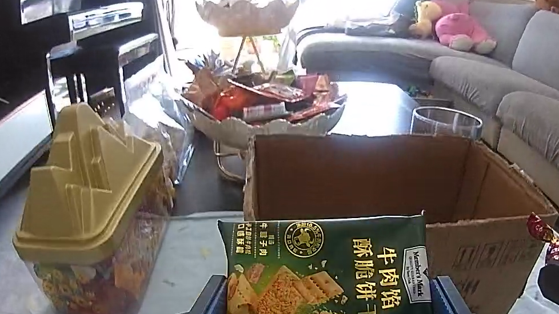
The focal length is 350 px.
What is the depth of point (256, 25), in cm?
53.7
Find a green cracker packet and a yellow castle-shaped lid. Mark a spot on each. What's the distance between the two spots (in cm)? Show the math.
Green cracker packet: at (344, 283), depth ≈ 11.5 cm
Yellow castle-shaped lid: at (84, 198), depth ≈ 25.3 cm
Difference in the image plane ≈ 22.1 cm
Depth difference = 25.3 - 11.5 = 13.8 cm
Distance = √(difference in the image plane² + depth difference²) = √(22.1² + 13.8²) = 26.1 cm
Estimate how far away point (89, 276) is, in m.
0.26
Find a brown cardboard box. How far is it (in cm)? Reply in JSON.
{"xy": [475, 198], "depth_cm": 35.2}
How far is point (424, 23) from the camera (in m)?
2.28
